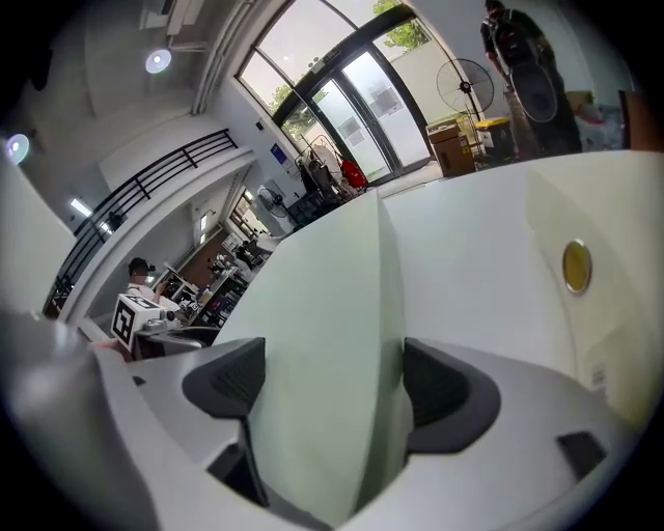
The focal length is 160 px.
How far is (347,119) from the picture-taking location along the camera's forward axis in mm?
2382

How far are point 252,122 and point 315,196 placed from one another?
2.433 m

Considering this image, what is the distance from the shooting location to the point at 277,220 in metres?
4.276

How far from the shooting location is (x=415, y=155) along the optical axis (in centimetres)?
237.7

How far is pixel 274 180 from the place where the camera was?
383.3 cm

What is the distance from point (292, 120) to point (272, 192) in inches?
71.87

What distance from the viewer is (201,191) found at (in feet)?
8.537

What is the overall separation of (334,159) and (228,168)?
248.8 cm

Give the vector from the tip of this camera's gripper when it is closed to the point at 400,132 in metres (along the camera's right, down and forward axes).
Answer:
(1.242, -2.346, 2.084)

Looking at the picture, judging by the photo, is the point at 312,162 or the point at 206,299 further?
the point at 312,162

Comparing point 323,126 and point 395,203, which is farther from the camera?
point 323,126

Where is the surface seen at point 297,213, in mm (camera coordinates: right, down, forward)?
(-935, -1269, 4053)

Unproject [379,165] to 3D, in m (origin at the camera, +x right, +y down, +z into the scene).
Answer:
(0.966, -1.941, 2.836)

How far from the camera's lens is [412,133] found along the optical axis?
6.942ft

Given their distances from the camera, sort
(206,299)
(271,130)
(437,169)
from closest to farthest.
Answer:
1. (206,299)
2. (437,169)
3. (271,130)

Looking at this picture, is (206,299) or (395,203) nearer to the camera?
(395,203)

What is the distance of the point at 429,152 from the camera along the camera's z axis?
2.220 meters

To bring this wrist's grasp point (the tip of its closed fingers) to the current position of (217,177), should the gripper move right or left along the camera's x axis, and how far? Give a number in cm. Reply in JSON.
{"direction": "left", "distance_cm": 254.8}

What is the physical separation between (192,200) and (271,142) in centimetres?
220.8

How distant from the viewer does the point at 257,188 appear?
427.0 cm

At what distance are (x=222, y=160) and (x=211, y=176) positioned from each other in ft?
1.665

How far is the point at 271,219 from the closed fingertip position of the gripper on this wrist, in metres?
4.765

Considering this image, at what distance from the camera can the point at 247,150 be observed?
323.8cm

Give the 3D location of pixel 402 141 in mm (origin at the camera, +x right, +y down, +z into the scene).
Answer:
(1281, -2172, 2306)

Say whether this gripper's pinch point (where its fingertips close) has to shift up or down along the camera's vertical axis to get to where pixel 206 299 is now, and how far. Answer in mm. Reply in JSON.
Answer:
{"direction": "down", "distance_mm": 375}

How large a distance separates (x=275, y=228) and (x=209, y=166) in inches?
97.09

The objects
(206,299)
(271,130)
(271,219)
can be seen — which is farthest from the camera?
(271,219)
